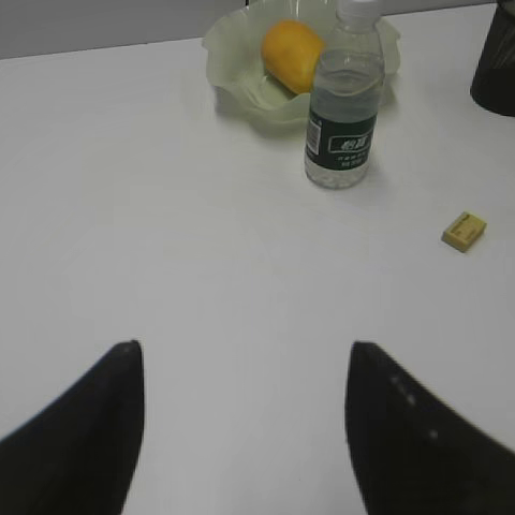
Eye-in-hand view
<question>If the yellow eraser and the bottle @ (350, 70) are sorted by x with reverse=False, which ends up last, the yellow eraser or the bottle @ (350, 70)?</question>
<answer>the yellow eraser</answer>
<question>Turn the photo upside down with a half-turn. Is the bottle @ (350, 70) then to the right or left of the yellow eraser?</question>
<answer>right</answer>
